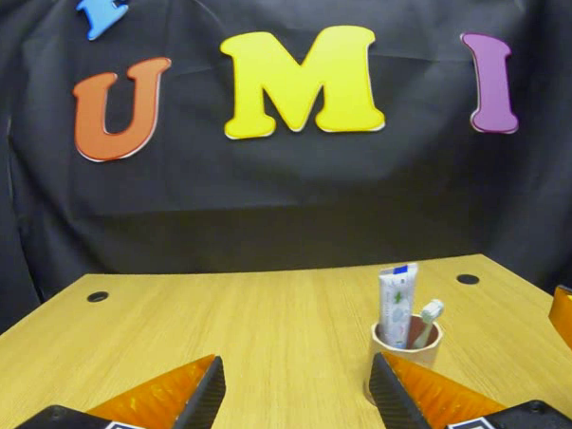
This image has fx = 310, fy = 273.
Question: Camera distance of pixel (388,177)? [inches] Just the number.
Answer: 25.3

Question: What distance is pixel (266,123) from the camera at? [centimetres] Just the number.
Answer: 63.5

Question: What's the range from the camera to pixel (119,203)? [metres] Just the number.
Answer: 0.677

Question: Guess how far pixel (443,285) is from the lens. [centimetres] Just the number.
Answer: 55.7

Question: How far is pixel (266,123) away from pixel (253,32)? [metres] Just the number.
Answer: 0.269

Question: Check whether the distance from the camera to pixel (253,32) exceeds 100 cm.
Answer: Nope.

